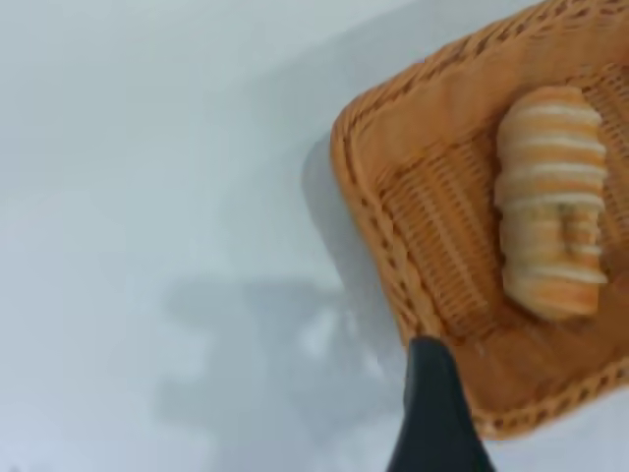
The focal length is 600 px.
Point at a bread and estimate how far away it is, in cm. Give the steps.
Position in the image: (549, 203)
Edges: (549, 320), (551, 87)
Size in the image = √((551 − 549)² + (320 − 87)²) = 233 px
Real size ≈ 14.3 cm
Distance = focal length × real size / size in the image = 600 × 14.3 / 233 = 36.8 cm
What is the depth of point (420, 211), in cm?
39.4
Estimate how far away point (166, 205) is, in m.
0.390
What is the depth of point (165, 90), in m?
0.397
